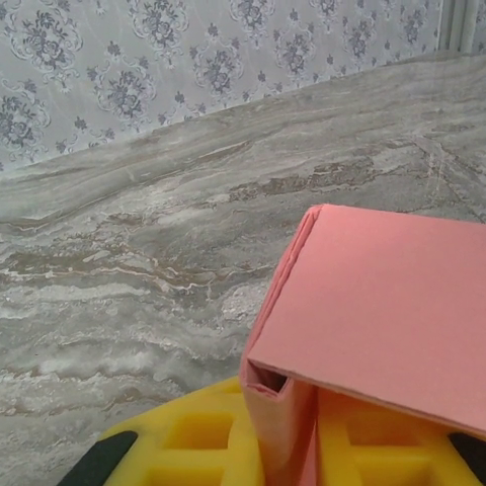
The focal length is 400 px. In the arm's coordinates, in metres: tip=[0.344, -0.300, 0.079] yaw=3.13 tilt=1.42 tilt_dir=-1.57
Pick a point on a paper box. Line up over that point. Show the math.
Paper box: pixel (443, 314)
Where the gripper would land: (292, 393)
Offset right in the picture ≈ 0.025 m
Offset up in the picture ≈ -0.014 m (measured in the arm's xy plane; from this camera angle, the point appears above the landing spot)
Picture right, in the arm's axes = (cos(yaw), sin(yaw)) = (cos(3.13), sin(3.13)) = (-1.000, 0.012)
Picture up, in the arm's axes = (-sin(yaw), cos(yaw)) = (-0.012, -1.000)
Move = offset right × picture right + offset up × picture up = 0.025 × (-1.000, 0.012) + (-0.014) × (-0.012, -1.000) = (-0.025, 0.014) m
New position = tip + move = (0.344, -0.300) + (-0.025, 0.014) = (0.319, -0.286) m
Distance to move = √((-0.025)² + 0.014²) = 0.029 m
Lined up already (within 0.02 m)? 0.029 ≥ 0.02, so no
